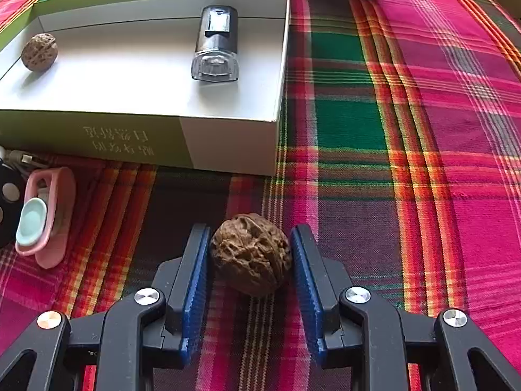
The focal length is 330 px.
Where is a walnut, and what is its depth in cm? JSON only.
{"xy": [251, 251], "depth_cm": 10.4}
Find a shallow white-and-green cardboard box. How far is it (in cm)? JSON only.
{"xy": [118, 93], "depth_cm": 19.0}
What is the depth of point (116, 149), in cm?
14.5
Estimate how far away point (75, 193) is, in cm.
14.4
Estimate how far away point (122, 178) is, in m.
0.15
